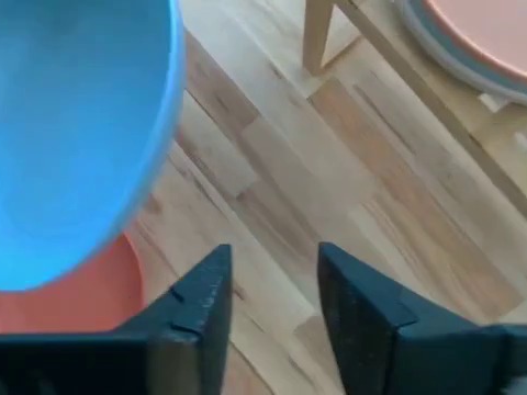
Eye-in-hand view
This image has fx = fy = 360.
so is the pink plate at [523, 34] left of the tool tip or what
Write 1 for yes and 0 for no.

0

how far is the orange plate at [90, 300] away from the gripper tips
(in metres) Leave out the unit.

0.343

How far off are the gripper fingertips from the blue plate at [58, 109]? (in metres) Leave out the unit.

0.165

